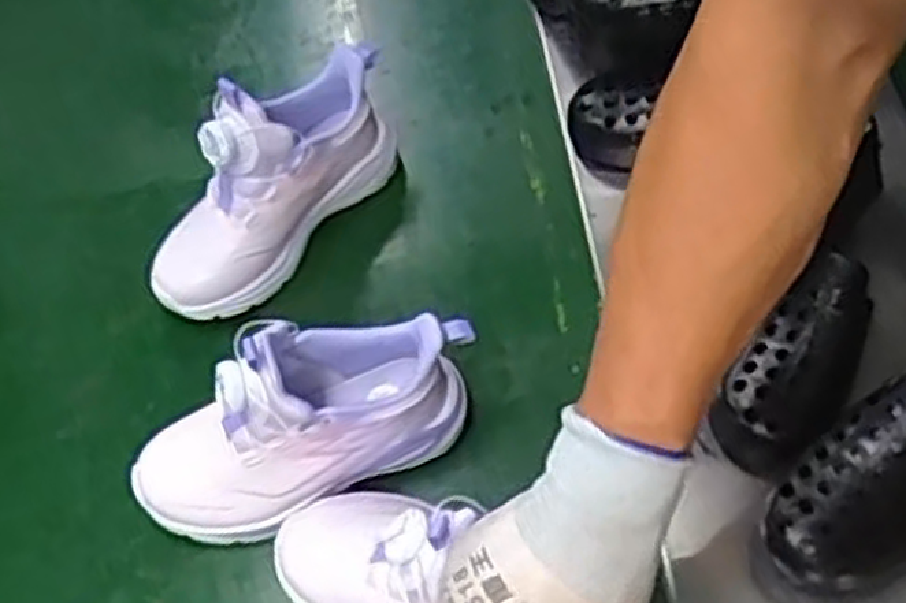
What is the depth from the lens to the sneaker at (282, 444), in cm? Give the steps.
Edges: (132, 492), (472, 328)
True span parallel to the image plane ≈ 21.9 cm
Span in pixels = √((472 - 132)² + (492 - 328)²) = 377 px
Focal length ≈ 1040 px
Depth = focal length · true span / span in pixels = 1040 · 21.9 / 377 = 60.4 cm
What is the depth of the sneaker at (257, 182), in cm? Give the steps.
Edges: (375, 55), (150, 282)
True span parallel to the image plane ≈ 21.3 cm
Span in pixels = √((375 - 150)² + (282 - 55)²) = 320 px
Depth = focal length · true span / span in pixels = 1040 · 21.3 / 320 = 69.2 cm
